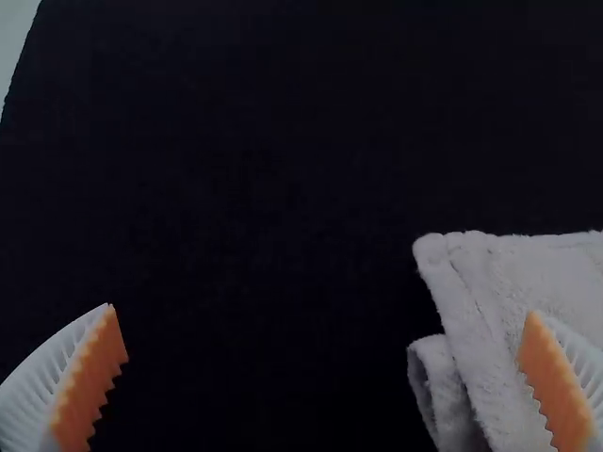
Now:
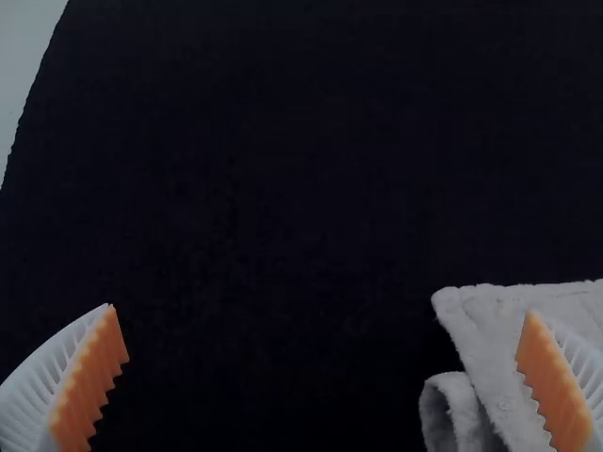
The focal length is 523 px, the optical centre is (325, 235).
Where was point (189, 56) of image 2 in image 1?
[176, 16]
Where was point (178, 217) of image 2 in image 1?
[167, 173]
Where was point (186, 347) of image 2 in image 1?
[178, 309]
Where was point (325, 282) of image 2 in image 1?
[327, 227]
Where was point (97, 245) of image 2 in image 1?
[83, 210]
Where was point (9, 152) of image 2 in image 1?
out of view
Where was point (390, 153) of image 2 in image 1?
[390, 90]
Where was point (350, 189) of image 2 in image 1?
[350, 129]
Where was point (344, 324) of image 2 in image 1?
[350, 271]
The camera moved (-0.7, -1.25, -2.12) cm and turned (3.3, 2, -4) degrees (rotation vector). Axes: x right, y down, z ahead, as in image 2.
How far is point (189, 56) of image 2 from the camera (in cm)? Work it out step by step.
In image 1: (176, 16)
Lens distortion: too large to triangulate
Estimated depth ≈ 34.8 cm
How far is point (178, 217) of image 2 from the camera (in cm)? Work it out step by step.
In image 1: (167, 173)
Lens distortion: too large to triangulate
Estimated depth ≈ 25.8 cm
